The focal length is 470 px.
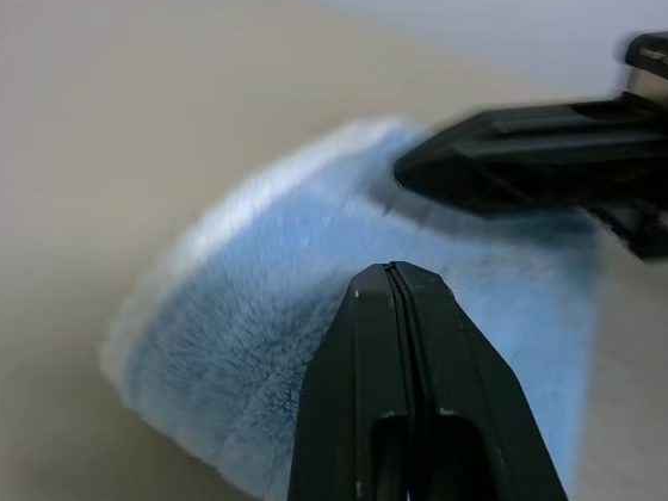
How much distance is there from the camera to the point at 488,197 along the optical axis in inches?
5.38

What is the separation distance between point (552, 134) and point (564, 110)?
14 mm

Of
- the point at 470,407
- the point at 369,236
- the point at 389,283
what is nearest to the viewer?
the point at 470,407

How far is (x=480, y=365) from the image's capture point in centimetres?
6.7

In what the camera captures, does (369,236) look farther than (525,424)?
Yes

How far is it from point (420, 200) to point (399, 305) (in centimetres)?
7.6

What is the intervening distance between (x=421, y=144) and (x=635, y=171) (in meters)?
0.063

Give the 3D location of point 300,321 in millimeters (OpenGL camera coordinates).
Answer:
(-7, -15, -97)

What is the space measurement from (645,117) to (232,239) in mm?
127

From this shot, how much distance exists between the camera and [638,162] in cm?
13.3

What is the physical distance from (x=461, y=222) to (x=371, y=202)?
2.9cm

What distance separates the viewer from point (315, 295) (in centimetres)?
10.1

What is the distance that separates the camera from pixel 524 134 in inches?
5.31

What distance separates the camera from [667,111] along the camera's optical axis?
0.134m

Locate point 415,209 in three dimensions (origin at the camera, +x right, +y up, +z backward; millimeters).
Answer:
(25, 13, -144)

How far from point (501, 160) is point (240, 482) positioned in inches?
4.10

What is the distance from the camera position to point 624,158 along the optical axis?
13.2 centimetres

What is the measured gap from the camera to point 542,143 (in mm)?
133

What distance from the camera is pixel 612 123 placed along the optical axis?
0.138 meters

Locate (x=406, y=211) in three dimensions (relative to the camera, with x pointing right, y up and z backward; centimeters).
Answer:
(2.2, 1.2, -14.3)

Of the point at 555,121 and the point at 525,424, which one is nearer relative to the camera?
the point at 525,424

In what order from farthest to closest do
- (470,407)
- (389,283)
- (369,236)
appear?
(369,236), (389,283), (470,407)

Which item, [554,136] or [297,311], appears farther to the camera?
[554,136]
